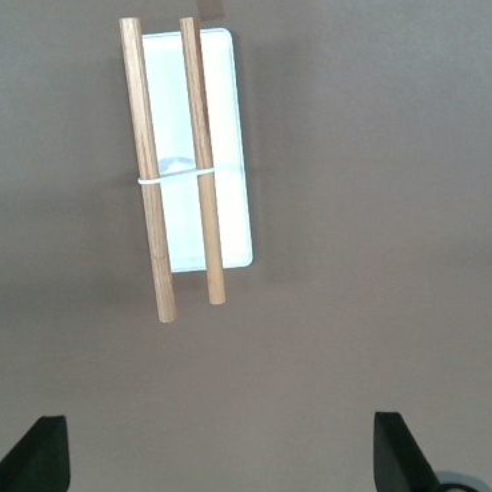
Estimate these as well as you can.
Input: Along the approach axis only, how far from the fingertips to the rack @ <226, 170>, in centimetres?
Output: 37.3 centimeters
